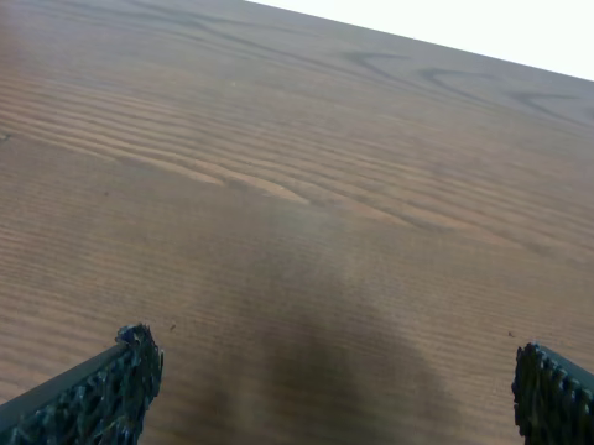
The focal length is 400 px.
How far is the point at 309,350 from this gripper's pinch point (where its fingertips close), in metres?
0.119

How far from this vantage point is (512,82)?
1.538 ft

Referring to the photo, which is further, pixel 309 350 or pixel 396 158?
pixel 396 158

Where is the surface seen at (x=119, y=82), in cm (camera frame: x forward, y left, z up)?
(36.1, 15.2, 12.1)

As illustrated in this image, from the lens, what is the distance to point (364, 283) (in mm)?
242

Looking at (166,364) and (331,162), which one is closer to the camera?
(166,364)

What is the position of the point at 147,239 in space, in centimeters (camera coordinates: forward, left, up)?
(24.9, 8.8, -1.0)

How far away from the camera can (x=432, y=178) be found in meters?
0.319

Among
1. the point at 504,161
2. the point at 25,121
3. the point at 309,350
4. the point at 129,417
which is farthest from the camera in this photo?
the point at 504,161

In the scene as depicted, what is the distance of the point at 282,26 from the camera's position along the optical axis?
489mm

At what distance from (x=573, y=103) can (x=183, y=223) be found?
18.47 inches

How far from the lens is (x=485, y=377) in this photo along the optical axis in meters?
0.207

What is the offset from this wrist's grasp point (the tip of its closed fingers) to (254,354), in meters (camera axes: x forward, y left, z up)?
(0.111, 0.030, -0.033)

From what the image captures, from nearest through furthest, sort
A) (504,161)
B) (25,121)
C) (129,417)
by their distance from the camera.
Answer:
1. (129,417)
2. (25,121)
3. (504,161)

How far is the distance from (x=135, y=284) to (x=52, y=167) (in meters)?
0.116

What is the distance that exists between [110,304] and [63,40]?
1.010ft

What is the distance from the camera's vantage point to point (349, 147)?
33.5 cm

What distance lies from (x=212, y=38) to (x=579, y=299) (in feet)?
1.376

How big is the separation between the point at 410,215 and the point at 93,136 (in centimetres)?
23.8

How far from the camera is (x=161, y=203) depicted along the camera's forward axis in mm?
270

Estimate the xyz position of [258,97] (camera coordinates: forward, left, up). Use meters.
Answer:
(0.371, 0.035, 0.114)

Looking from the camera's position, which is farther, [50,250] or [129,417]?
[50,250]

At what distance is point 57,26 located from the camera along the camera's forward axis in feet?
1.371

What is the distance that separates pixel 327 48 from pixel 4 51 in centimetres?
30.6

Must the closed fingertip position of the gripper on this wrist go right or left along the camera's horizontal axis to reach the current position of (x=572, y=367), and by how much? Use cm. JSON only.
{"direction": "right", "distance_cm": 4.7}

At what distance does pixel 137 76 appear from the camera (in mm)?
371

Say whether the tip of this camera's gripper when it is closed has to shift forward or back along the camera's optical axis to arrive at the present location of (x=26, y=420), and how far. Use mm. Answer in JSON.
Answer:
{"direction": "back", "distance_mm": 28}
